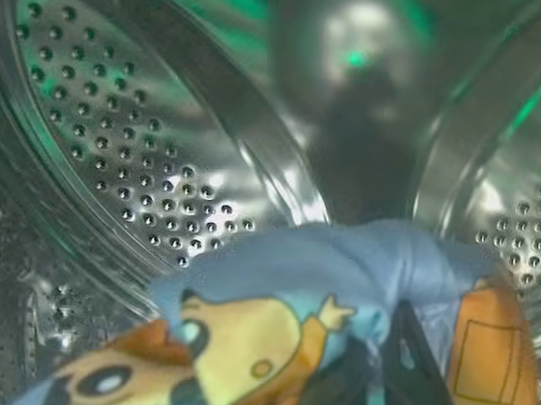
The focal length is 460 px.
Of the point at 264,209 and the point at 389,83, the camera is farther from the point at 264,209.
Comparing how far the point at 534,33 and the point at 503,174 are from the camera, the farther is the point at 503,174.
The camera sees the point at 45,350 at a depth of 31 cm.
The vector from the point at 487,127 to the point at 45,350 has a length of 31 cm.
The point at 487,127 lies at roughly 28 cm from the camera.
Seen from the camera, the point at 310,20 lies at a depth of 27 cm.
